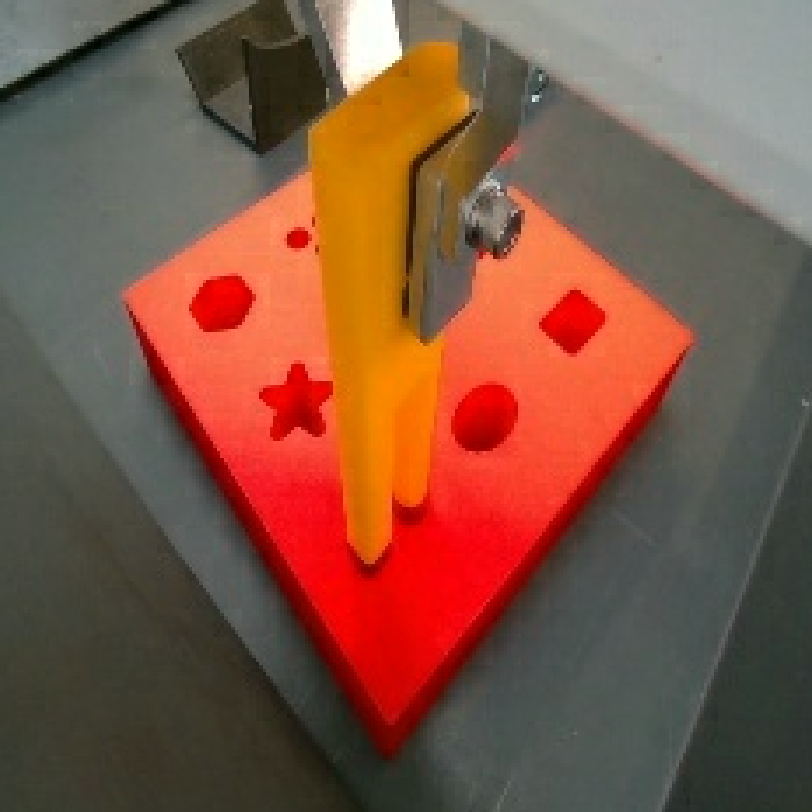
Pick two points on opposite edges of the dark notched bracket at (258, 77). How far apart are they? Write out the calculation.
Actual size ≈ 11.3 cm
Opposite edges: (223, 21), (292, 130)
Size in pixels = √((292 - 223)² + (130 - 21)²) = 129 px
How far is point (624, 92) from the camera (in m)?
0.069
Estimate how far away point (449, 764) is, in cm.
24.2
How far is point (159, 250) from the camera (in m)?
0.404
